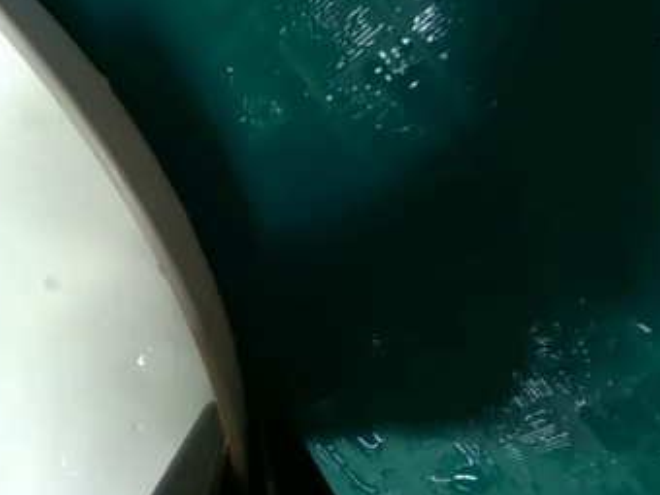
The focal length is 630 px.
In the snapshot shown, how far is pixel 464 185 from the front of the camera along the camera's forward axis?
79 mm

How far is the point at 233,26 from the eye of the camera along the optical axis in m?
0.075

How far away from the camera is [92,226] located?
3.43 inches

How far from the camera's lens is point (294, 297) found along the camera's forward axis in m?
0.091

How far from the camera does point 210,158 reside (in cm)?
8.4

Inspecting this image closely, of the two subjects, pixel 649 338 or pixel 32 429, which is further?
pixel 32 429

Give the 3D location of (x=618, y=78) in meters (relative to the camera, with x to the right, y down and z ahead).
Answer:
(0.030, -0.018, 0.070)

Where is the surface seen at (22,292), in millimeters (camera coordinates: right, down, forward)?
(-49, 7, 95)

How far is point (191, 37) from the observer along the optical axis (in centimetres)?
7.7

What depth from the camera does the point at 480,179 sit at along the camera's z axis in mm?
78

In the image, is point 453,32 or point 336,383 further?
point 336,383

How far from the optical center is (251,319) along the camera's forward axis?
0.309 feet

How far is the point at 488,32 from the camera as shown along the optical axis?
7.0 centimetres

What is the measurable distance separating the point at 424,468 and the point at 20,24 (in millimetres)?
85

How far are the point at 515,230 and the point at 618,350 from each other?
0.067ft

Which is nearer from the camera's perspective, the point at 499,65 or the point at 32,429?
the point at 499,65

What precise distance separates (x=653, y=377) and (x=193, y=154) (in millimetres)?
65

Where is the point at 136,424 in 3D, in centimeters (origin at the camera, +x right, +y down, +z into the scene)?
(-3.2, 2.9, 10.1)

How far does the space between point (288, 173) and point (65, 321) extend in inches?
1.73

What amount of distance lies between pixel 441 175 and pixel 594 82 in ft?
0.063
